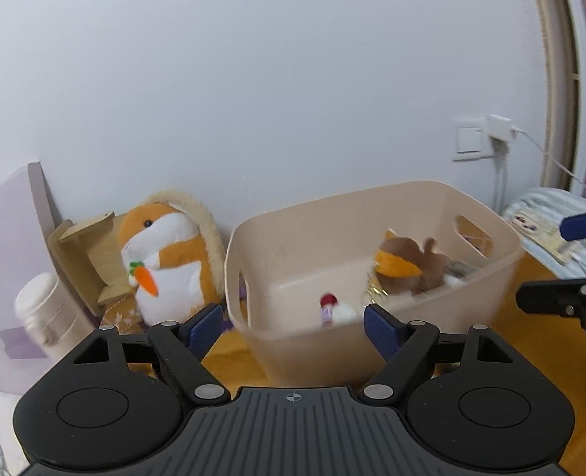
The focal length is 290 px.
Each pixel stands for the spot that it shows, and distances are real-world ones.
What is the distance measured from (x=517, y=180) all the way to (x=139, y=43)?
0.868 meters

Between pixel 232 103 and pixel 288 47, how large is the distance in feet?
0.414

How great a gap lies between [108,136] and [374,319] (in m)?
0.477

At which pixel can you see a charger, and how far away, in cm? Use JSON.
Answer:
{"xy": [500, 128], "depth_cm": 44.9}

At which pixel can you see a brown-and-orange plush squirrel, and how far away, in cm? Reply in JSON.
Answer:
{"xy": [406, 268], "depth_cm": 31.7}

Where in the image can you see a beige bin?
(371, 349)

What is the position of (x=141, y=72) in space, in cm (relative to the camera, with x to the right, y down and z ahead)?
(-23.6, -25.8, 34.7)

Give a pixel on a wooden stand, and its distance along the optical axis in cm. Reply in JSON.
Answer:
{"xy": [79, 249], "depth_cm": 42.4}

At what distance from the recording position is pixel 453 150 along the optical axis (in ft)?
1.649

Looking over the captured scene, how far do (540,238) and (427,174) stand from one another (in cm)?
26.7

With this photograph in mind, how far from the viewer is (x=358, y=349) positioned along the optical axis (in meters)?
0.216

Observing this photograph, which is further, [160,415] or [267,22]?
[267,22]

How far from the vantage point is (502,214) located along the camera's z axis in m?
0.486

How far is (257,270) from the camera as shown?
0.385 metres

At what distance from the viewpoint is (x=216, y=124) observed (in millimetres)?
415

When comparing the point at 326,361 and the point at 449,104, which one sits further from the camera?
the point at 449,104

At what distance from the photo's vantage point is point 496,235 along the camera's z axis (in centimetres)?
26.3

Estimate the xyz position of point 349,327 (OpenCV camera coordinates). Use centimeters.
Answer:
(4.0, 6.4, 19.7)

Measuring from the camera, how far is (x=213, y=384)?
64mm

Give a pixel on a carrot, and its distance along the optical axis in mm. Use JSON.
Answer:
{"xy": [146, 281], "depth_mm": 318}

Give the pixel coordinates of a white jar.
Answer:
(45, 311)

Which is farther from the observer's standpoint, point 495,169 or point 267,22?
point 495,169

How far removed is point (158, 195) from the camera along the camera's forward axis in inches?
14.08
